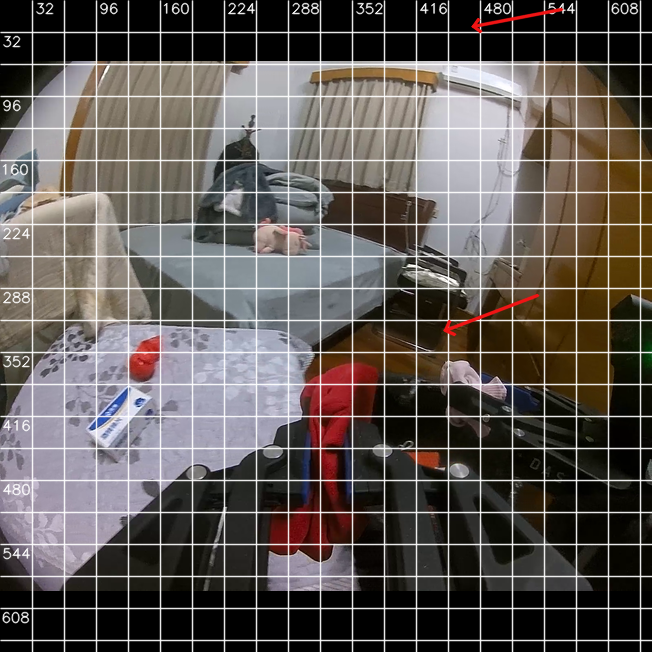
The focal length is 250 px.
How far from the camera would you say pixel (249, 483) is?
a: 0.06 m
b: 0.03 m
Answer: a
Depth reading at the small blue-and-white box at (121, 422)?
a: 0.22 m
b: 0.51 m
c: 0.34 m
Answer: a
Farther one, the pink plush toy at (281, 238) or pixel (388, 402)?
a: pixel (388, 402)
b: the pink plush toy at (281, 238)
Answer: b
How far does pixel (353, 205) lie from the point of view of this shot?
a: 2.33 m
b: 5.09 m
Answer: a
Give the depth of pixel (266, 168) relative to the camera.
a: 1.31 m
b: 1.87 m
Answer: a
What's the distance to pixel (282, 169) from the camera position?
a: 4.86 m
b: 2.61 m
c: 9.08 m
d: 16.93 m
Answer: b
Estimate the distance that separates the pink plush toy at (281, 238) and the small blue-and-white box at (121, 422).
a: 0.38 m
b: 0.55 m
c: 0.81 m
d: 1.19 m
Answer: d
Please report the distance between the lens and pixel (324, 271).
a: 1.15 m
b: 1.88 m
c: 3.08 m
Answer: a
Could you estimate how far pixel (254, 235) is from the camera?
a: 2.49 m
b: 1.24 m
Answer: b
